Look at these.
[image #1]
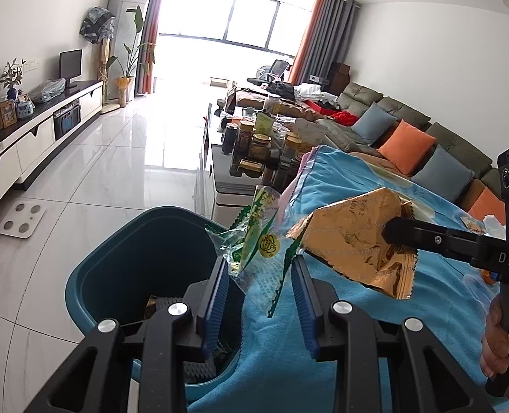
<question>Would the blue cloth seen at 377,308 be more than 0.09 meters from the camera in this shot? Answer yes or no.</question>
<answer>yes</answer>
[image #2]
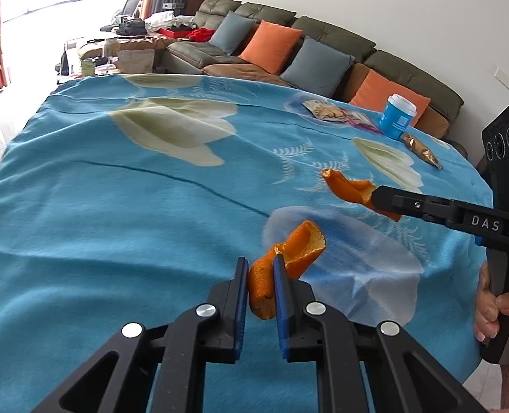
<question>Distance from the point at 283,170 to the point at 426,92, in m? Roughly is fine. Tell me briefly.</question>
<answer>Approximately 1.4 meters.</answer>
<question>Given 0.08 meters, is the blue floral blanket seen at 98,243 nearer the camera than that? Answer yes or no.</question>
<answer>no</answer>
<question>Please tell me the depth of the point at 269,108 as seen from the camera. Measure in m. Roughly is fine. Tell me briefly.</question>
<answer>Close to 0.3 meters.</answer>
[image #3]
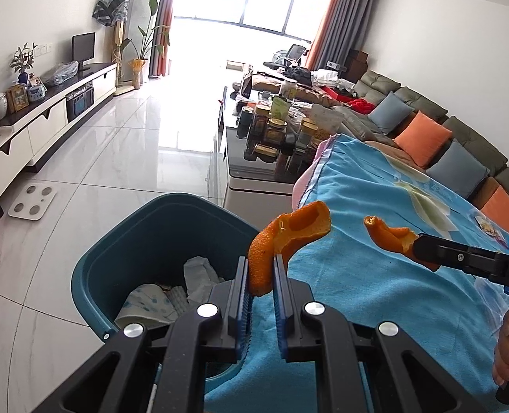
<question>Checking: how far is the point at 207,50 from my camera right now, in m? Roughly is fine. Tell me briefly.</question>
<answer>About 3.8 meters from the camera.</answer>
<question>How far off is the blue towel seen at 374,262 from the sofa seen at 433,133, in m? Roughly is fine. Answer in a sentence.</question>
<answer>The distance is about 1.8 meters.</answer>
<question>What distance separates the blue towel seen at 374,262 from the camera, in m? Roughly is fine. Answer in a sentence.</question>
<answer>That's 0.2 meters.</answer>
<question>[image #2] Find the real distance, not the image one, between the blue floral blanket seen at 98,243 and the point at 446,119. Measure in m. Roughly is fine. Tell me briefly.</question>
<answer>1.5 meters or so.</answer>
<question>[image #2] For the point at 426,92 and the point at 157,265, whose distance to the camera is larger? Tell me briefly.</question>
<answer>Looks like the point at 426,92.</answer>
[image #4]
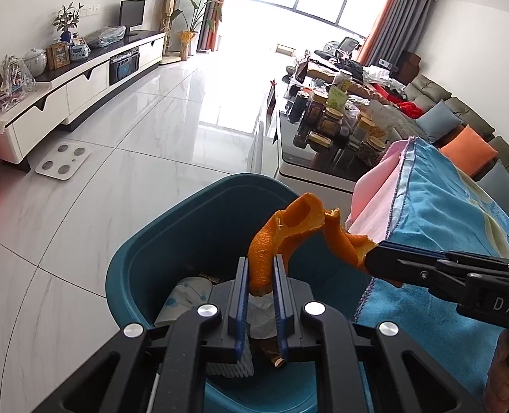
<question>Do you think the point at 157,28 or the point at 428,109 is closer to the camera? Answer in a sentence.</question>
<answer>It's the point at 428,109.</answer>
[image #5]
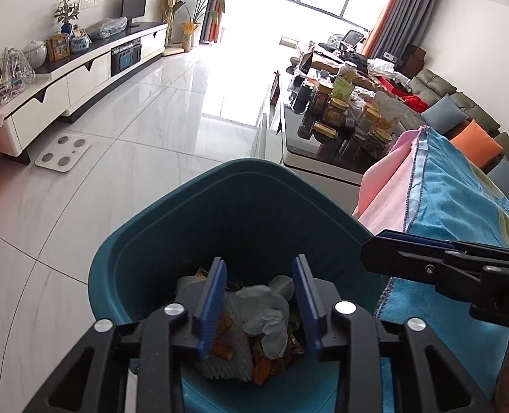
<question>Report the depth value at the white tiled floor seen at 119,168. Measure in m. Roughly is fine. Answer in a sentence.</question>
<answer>Its depth is about 1.0 meters.</answer>
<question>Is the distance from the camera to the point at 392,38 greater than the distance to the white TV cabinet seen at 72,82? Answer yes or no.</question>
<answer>yes</answer>
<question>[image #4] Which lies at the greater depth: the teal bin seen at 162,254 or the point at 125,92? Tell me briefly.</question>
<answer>The point at 125,92, by depth.</answer>
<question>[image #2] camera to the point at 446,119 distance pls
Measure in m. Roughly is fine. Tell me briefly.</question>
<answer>Estimated at 1.0 meters.</answer>
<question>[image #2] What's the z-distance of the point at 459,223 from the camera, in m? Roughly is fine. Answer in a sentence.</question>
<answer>The depth is 0.1 meters.</answer>
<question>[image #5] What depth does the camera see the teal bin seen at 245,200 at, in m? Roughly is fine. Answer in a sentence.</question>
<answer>I'd say 0.2 meters.</answer>
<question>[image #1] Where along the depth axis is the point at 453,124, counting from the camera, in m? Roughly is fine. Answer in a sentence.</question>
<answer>That's 1.5 meters.</answer>
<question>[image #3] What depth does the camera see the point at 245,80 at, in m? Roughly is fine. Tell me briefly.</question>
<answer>Close to 1.4 meters.</answer>
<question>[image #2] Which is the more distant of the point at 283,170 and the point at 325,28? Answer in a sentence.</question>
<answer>The point at 325,28, it's more distant.</answer>
